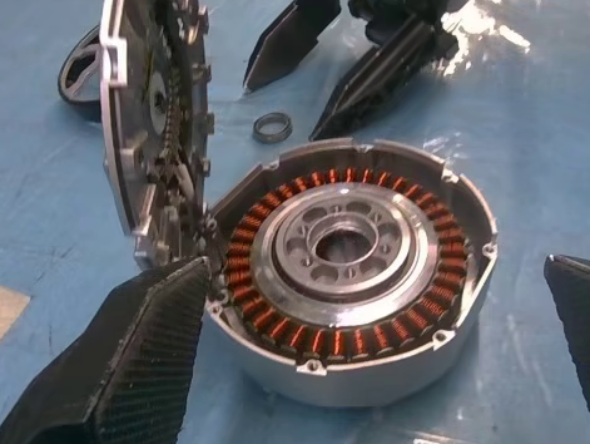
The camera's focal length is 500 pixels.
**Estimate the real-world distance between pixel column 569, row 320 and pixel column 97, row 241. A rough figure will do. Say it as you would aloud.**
one hundred eighty-four millimetres

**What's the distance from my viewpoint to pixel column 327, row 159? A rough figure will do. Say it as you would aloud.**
one hundred eighty-three millimetres

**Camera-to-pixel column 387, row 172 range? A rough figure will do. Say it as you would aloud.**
one hundred eighty-one millimetres

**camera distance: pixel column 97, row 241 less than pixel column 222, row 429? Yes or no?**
no

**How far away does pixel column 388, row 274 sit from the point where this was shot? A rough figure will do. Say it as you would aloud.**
one hundred forty-three millimetres

